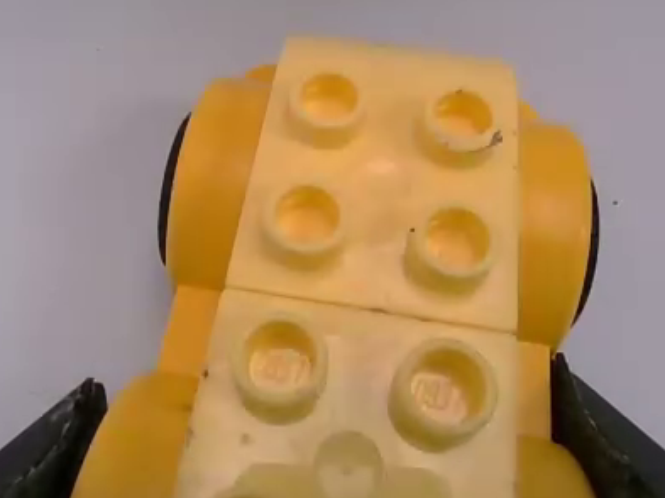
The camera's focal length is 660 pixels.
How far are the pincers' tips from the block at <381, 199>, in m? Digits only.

0.039

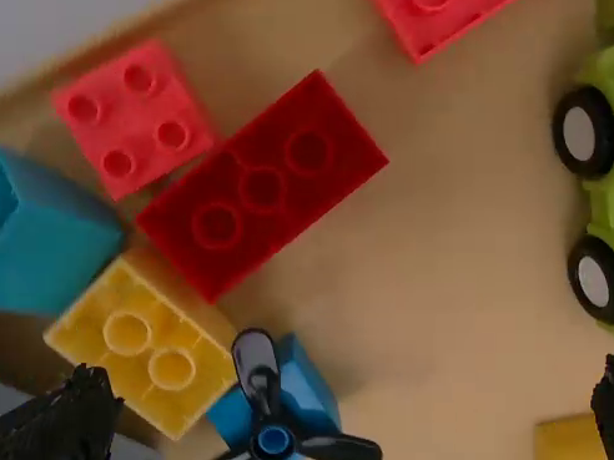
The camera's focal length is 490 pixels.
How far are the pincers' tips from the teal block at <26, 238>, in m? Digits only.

0.095

